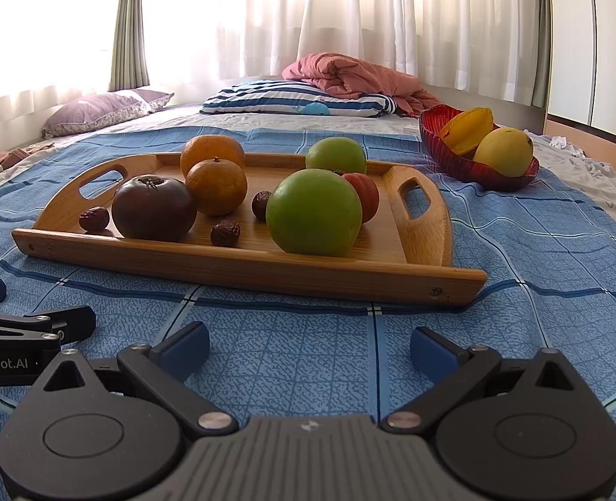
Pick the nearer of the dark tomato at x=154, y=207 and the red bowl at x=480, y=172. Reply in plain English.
That would be the dark tomato.

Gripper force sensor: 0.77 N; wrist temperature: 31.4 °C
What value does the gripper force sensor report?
The gripper force sensor reports 0.77 N.

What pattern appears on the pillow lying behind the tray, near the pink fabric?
Dark blue and white stripes

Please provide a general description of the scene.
A wooden tray with handles holds an assortment of round fruits and small dark, wrinkled items, and it rests on a blue cloth. A red bowl of yellow fruit sits to the right, while pillows, bunched fabric and pale curtains appear in the background. Parts of a black gripper are visible in the foreground.

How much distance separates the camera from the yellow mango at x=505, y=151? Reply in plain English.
I'd say 39 cm.

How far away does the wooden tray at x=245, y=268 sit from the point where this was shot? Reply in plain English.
Estimated at 19 cm.

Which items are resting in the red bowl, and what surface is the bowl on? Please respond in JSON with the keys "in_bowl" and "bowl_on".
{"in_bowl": ["elongated yellow fruit", "rounded yellow fruit"], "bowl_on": "blue cloth"}

